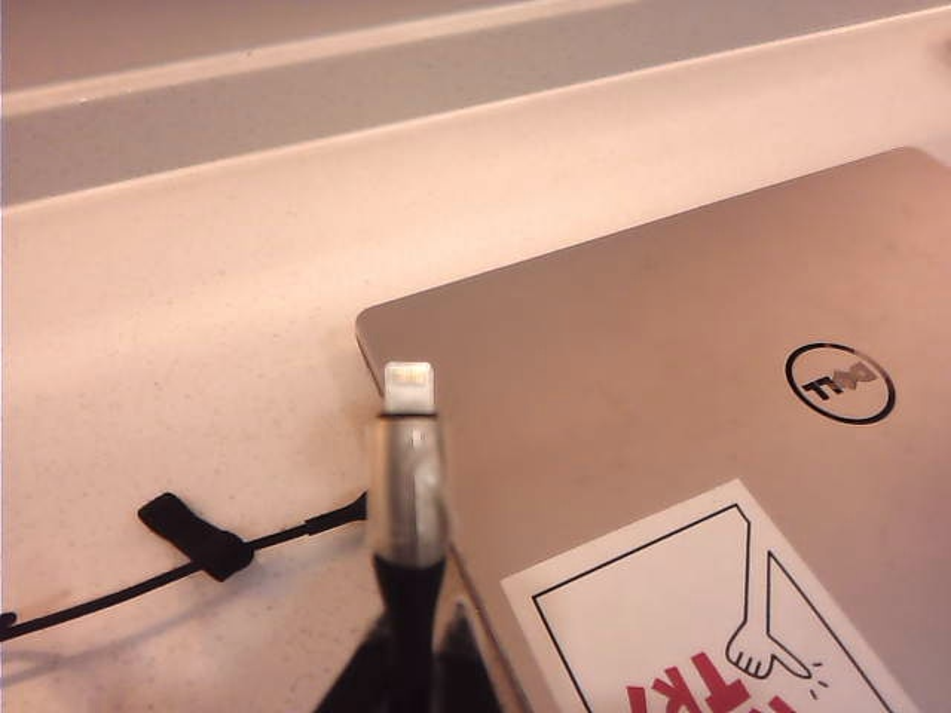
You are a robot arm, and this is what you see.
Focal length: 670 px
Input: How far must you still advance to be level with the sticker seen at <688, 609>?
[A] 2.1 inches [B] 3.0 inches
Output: B
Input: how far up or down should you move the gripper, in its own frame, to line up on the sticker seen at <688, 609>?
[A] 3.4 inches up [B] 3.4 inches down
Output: B
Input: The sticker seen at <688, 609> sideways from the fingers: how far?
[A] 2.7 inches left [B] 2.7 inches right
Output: B
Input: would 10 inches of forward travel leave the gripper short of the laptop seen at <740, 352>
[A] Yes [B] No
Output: B
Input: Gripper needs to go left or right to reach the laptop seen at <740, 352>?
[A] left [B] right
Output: B
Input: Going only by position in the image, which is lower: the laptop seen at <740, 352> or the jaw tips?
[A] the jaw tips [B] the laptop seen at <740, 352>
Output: A
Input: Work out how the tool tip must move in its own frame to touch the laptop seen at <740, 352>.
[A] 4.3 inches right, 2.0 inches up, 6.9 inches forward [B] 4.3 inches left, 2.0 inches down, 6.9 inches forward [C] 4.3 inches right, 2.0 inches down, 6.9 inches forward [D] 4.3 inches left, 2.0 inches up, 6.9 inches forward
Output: C
